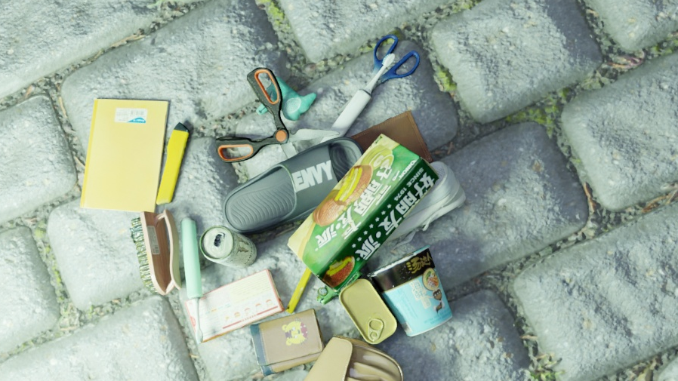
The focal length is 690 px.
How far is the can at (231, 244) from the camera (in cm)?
113.1
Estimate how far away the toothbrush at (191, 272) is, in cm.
117.6
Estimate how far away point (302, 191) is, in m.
1.10
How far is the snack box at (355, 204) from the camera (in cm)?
107.9
